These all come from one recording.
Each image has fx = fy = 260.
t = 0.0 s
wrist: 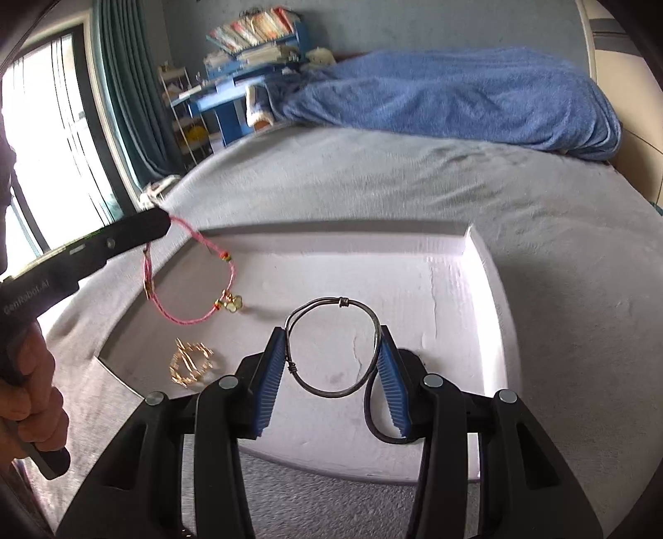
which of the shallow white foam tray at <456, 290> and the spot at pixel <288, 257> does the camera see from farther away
the spot at pixel <288, 257>
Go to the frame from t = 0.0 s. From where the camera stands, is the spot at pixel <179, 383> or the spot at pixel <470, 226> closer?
the spot at pixel <179, 383>
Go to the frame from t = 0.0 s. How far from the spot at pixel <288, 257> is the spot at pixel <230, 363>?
about 12.1cm
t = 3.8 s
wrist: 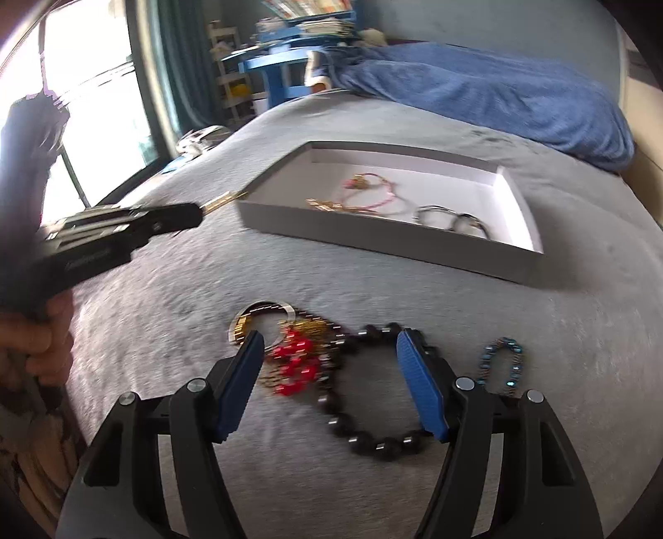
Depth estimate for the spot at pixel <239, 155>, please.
about 42.9cm
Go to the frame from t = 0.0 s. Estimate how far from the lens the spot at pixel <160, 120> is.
about 138.4cm
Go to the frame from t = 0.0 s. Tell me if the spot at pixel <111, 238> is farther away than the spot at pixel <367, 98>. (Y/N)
N
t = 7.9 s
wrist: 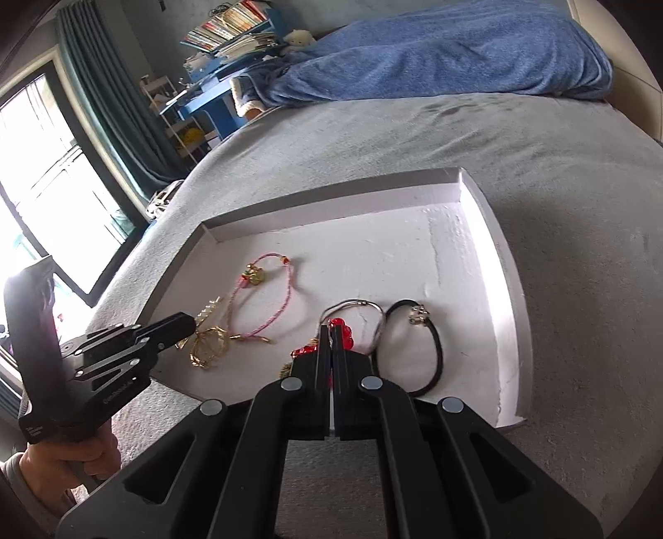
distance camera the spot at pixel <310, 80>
about 69.4cm
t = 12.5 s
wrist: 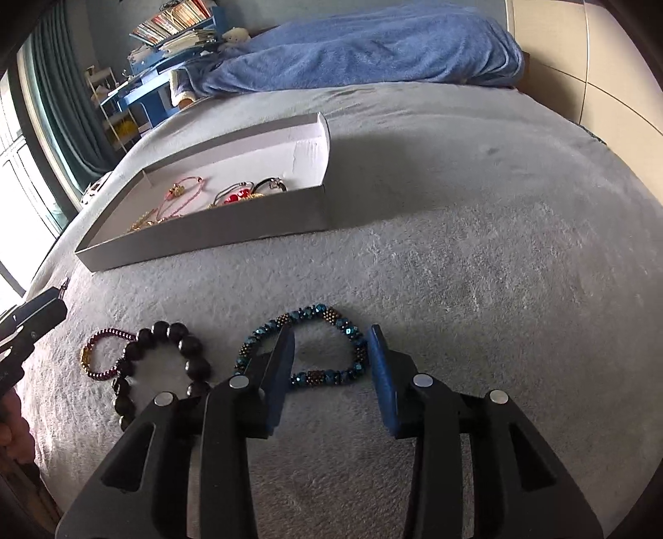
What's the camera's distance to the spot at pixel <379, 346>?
about 9.6cm
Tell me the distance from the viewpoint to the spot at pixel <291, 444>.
about 9.3cm
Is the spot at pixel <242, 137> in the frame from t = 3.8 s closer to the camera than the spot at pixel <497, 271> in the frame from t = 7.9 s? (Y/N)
N
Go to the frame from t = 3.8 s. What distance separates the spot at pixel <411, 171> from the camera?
about 32.4cm
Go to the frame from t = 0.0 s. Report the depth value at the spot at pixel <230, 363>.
about 16.9cm
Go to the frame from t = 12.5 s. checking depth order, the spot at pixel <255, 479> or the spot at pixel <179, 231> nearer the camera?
the spot at pixel <255, 479>
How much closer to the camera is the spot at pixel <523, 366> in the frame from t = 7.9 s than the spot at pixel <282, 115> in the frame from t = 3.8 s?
51.9cm
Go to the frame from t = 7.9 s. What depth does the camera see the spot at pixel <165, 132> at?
about 149.8cm
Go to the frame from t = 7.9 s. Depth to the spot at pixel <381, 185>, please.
about 20.7cm
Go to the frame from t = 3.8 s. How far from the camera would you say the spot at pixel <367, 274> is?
about 20.2cm
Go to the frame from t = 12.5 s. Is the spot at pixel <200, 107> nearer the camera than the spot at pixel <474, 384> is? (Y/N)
N
